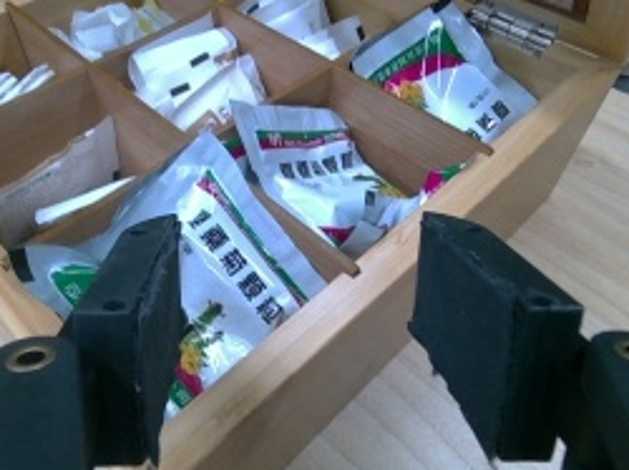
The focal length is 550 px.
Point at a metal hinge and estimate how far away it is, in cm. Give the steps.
Pixel: (527, 33)
Endpoints: (472, 13), (552, 43)
Apparent size = √((552 − 472)² + (43 − 13)²) = 85 px
Actual size ≈ 3.6 cm
Depth = focal length × actual size ÷ apparent size = 550 × 3.6 ÷ 85 = 23.3 cm
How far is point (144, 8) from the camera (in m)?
0.29
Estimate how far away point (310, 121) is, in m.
0.21
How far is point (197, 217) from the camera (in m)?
0.17
